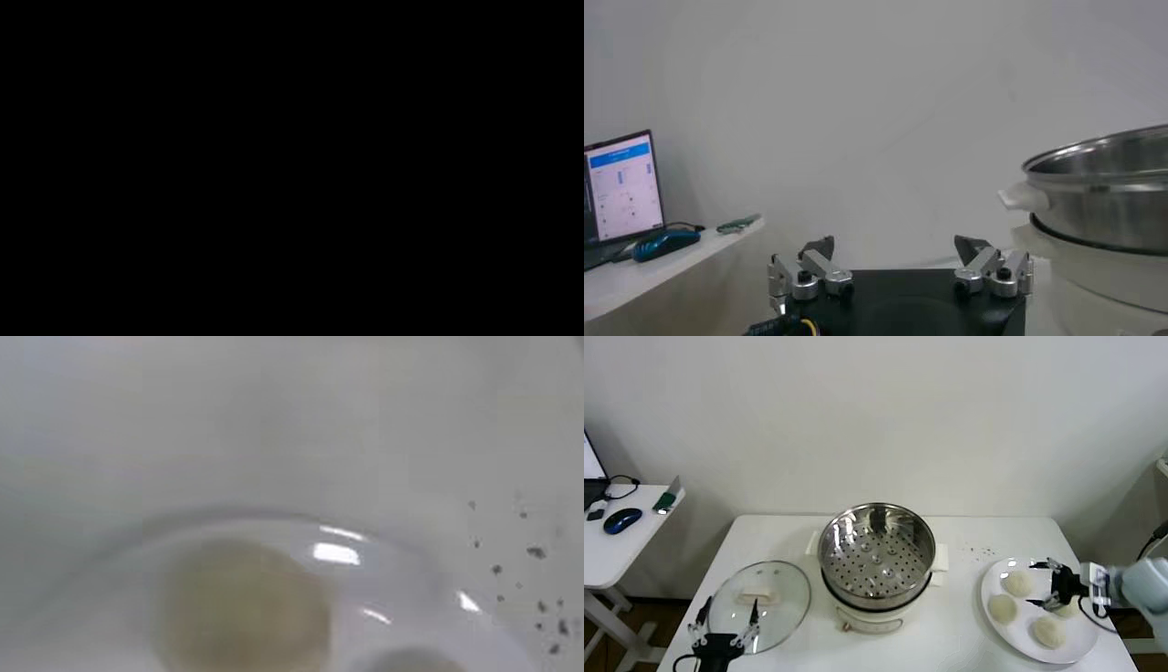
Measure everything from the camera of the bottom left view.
(1) Can you tell if the point at column 573, row 444 is closer to the camera than the point at column 8, row 390? Write 1 for yes and 0 for no.
Solution: 0
(2) Does the point at column 551, row 626 fall at a range of less than 200 millimeters from the camera? Write 1 for yes and 0 for no.
Solution: 0
(3) Checking: how far is the point at column 326, row 514 from my camera right now?
Solution: 372 millimeters.
(4) please estimate depth for the point at column 420, row 506
Solution: 398 millimeters.
(5) Along the viewing direction, how far away is the point at column 488, row 612?
Solution: 372 millimeters.
(6) How much distance separates the camera from the point at column 143, row 617?
Solution: 288 millimeters.
